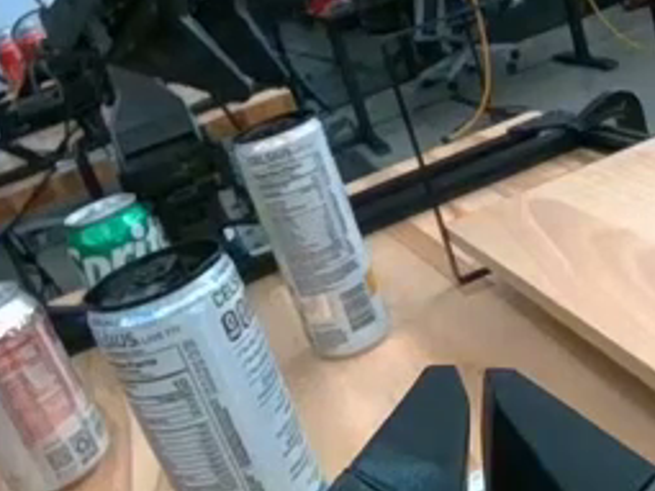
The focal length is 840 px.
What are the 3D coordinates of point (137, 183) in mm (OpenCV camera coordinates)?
(-154, -50, 706)

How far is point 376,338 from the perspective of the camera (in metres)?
0.542

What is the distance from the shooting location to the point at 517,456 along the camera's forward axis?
0.263 ft

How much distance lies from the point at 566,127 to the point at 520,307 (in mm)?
407

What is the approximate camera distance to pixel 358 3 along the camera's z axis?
3.616m

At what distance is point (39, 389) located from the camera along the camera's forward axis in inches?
21.59

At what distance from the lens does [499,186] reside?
84.4 centimetres

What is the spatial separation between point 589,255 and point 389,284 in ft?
0.673

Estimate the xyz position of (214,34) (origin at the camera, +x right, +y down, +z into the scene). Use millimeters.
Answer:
(-69, -131, 532)

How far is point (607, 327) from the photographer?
0.381m

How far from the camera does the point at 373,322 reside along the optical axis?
1.777 feet

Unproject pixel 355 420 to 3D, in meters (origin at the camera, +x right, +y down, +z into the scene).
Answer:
(0.017, 0.097, 0.459)

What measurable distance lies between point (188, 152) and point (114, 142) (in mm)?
59

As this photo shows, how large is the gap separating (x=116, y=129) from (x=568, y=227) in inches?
14.86

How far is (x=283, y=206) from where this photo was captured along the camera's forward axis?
21.14 inches

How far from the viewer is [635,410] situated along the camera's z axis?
37.2cm

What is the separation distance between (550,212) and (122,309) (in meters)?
0.327

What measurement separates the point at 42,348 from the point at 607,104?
1.981ft
